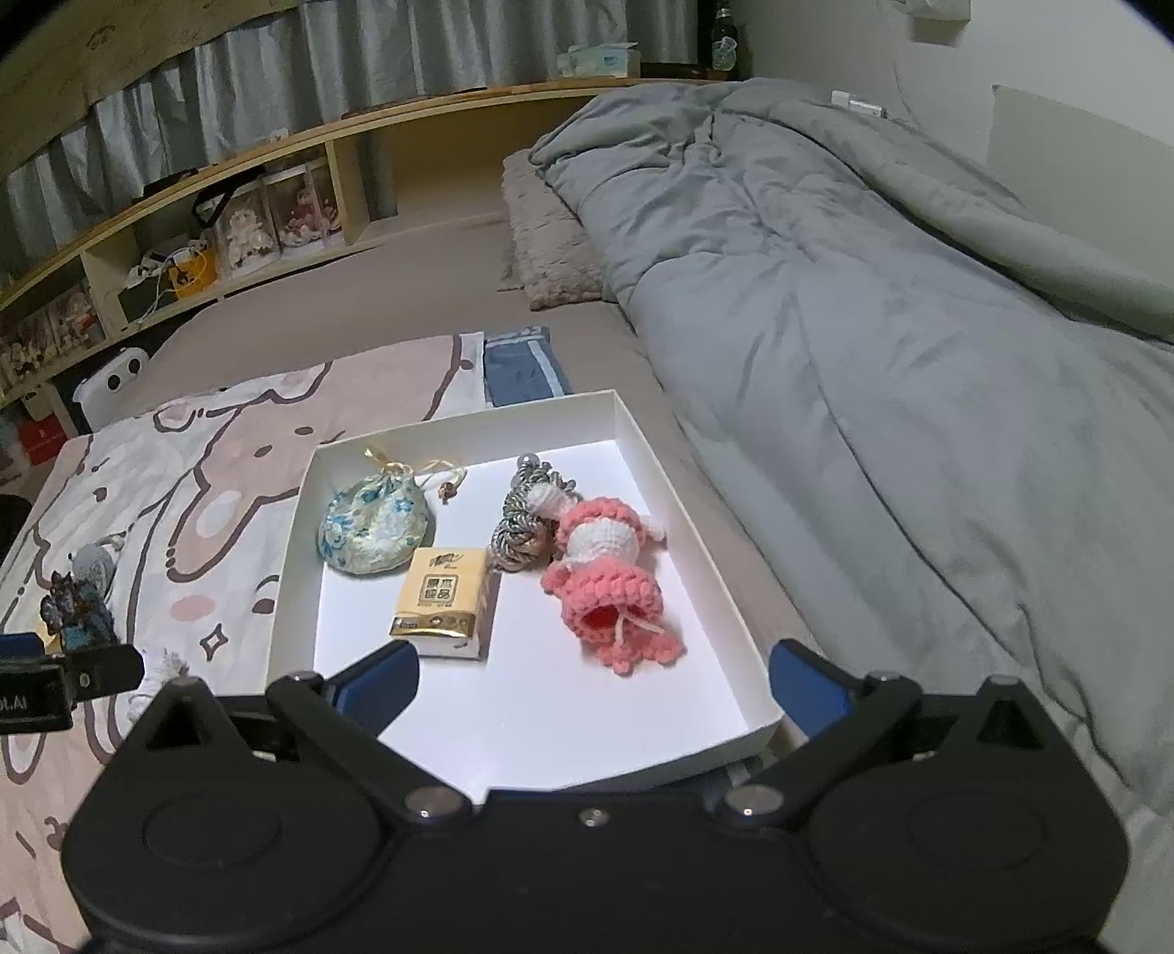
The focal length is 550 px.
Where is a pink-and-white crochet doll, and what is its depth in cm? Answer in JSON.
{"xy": [613, 604], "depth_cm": 29.7}
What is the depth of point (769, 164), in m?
0.59
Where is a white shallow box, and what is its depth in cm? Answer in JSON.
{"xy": [540, 717], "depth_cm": 29.9}
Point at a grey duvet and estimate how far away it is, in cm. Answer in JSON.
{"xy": [923, 392], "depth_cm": 30.5}
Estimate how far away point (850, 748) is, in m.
0.06
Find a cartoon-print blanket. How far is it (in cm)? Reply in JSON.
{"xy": [202, 478], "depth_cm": 48.4}
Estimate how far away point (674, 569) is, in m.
0.37
